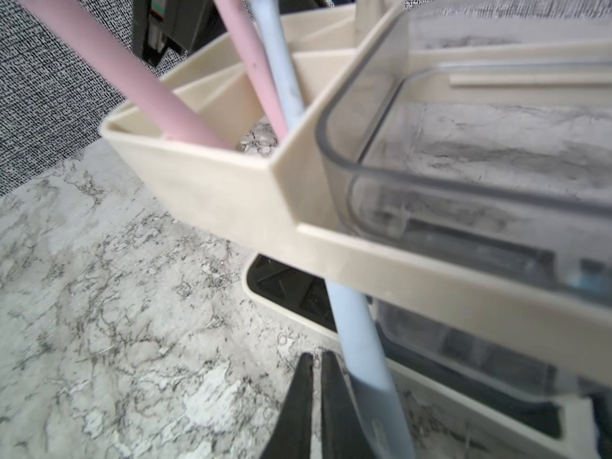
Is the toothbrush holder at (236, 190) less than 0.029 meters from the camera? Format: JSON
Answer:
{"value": false}
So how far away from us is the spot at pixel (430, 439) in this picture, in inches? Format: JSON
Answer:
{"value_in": 4.0}
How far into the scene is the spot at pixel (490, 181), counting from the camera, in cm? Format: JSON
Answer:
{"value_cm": 16.7}
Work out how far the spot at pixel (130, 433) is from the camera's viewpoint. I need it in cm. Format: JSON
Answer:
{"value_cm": 13.5}
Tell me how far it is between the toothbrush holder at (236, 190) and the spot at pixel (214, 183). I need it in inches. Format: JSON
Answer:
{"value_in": 0.3}
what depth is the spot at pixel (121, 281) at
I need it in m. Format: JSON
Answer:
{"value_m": 0.203}
